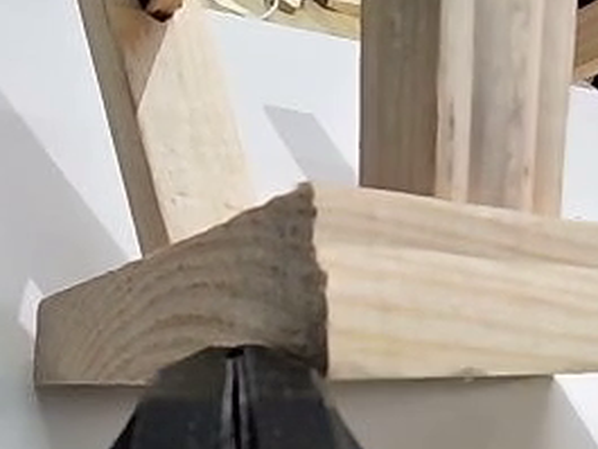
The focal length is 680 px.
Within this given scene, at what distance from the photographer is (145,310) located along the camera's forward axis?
0.128m

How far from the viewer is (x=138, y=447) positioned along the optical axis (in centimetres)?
6.6

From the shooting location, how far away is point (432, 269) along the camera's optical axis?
0.090 metres

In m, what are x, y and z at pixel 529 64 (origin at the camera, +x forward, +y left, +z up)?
(0.119, -0.036, 0.025)

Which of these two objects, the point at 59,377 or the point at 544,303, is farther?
the point at 59,377

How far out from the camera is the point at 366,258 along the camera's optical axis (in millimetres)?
86

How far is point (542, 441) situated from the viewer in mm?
282

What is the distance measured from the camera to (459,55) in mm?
116

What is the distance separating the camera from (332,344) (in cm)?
8.0

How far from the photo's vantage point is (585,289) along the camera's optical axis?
0.104m

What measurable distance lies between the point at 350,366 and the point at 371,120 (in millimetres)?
56

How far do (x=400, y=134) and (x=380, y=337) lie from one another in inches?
1.82

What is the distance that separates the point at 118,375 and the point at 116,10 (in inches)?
3.86

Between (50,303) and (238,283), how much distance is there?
10.3 centimetres

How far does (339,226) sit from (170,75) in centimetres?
11.8

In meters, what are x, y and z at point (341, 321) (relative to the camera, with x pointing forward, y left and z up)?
(0.082, -0.005, -0.012)

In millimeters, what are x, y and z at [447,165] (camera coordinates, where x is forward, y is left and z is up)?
(114, -23, 9)

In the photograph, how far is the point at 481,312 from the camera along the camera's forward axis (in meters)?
0.093

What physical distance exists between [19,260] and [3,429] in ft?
0.236
